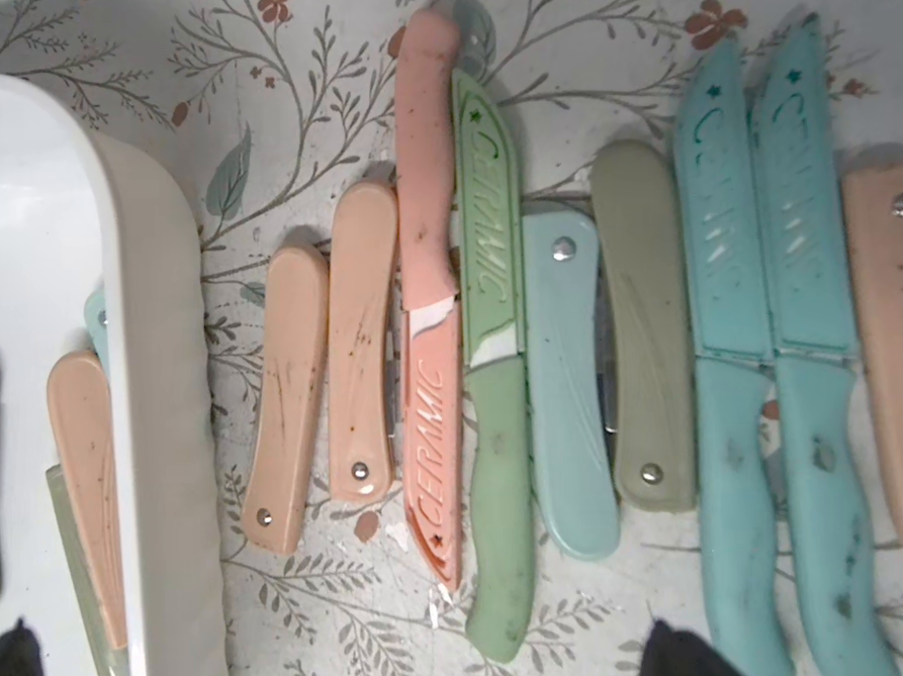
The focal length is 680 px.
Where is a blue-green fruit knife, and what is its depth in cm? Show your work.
Location: (813, 321)
Opposite edges: (776, 369), (855, 360)
Size in the image = √((855 - 776)² + (369 - 360)²) = 80 px
Real size ≈ 2.0 cm
Depth = focal length · real size / size in the image = 680 · 2.0 / 80 = 17.0 cm
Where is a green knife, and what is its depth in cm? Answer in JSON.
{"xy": [489, 165], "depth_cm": 21.1}
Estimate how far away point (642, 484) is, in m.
0.195
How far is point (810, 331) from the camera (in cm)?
18.2
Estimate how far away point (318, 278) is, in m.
0.224
